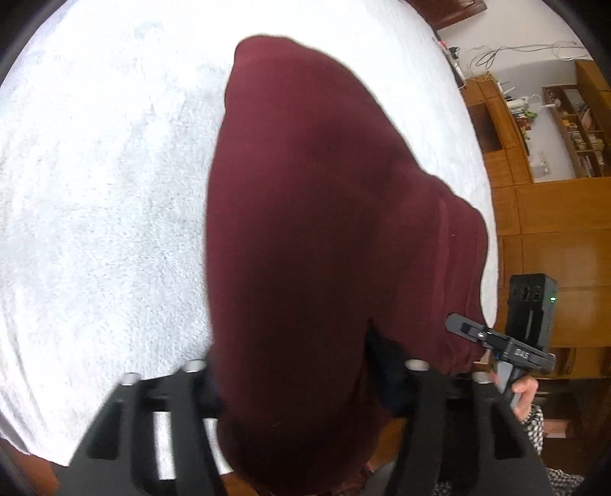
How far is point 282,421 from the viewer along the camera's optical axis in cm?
7.7

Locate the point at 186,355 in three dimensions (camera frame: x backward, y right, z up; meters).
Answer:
(-0.116, -0.067, -0.055)

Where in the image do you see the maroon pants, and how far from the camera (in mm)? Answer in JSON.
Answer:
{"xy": [306, 237], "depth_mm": 90}

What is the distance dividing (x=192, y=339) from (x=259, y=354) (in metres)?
0.07

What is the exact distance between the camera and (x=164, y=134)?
0.359 feet

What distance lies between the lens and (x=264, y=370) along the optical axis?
3.02 inches

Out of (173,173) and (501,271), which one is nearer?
(173,173)

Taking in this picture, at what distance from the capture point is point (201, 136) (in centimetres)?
12.3

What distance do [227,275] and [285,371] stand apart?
1.60 inches

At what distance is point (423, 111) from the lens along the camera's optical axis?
332mm

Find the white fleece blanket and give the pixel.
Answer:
(99, 214)

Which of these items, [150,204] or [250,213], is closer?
[250,213]

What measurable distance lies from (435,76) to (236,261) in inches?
31.89

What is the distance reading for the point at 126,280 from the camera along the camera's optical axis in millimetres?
99

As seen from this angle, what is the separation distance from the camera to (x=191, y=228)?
0.12 metres

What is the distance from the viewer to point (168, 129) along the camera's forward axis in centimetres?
11.1

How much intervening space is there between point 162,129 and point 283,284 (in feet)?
0.40

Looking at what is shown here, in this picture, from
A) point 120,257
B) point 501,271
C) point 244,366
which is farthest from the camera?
point 501,271

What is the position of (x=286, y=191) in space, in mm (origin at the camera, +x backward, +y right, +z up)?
(-87, -7, 26)
